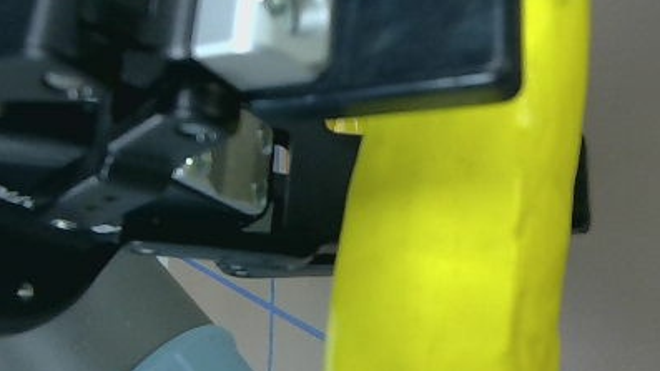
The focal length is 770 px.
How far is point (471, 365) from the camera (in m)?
0.127
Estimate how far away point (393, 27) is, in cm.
11.1
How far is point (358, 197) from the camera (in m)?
0.143
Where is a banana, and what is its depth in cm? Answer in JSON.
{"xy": [441, 351], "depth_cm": 12.9}
